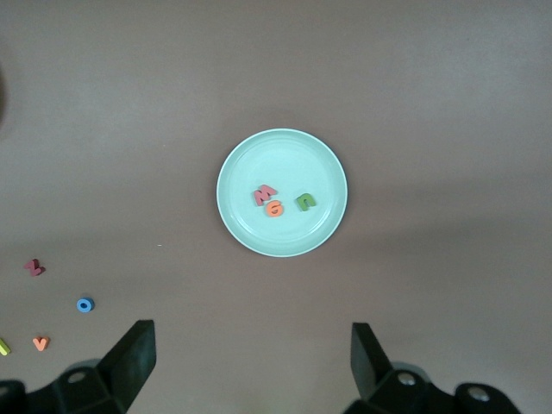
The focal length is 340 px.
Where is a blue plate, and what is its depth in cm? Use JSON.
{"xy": [290, 161], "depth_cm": 51.7}
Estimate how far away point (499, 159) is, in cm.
51.8
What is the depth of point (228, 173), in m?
0.510
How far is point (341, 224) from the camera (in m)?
0.541
